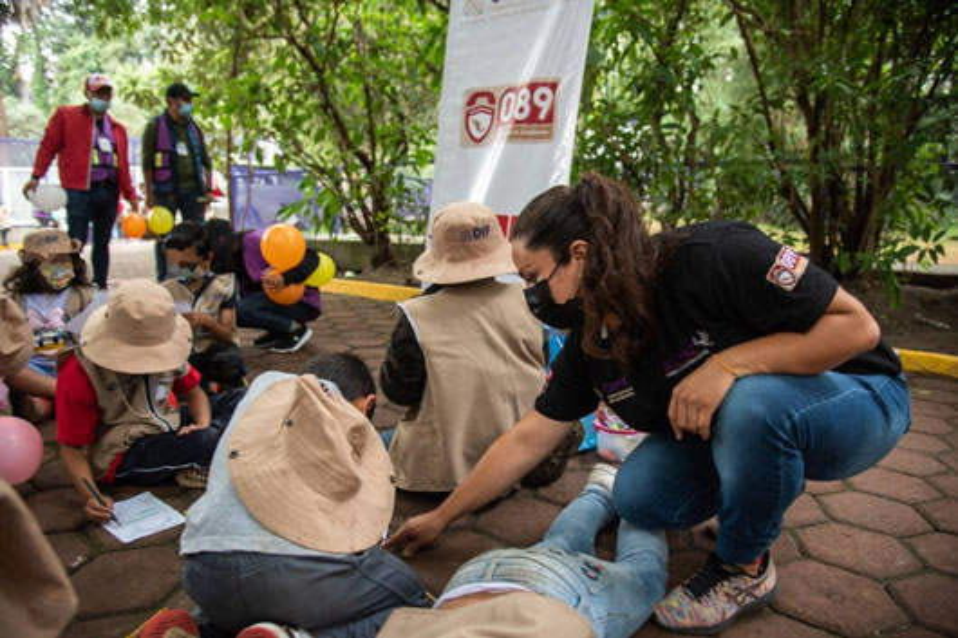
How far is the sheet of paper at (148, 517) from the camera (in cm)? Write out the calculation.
Edges: (104, 529), (171, 506)
Real size across the view ≈ 21.7 cm
Size in pixels = √((171 − 104)² + (529 − 506)²) = 71 px
Focal length ≈ 680 px
Depth = focal length × real size ÷ size in pixels = 680 × 21.7 ÷ 71 = 207.8 cm
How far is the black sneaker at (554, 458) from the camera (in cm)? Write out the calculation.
Edges: (582, 422), (520, 487)
Real size across the view ≈ 30.7 cm
Size in pixels = √((582 − 520)² + (487 − 422)²) = 90 px
Depth = focal length × real size ÷ size in pixels = 680 × 30.7 ÷ 90 = 232.0 cm
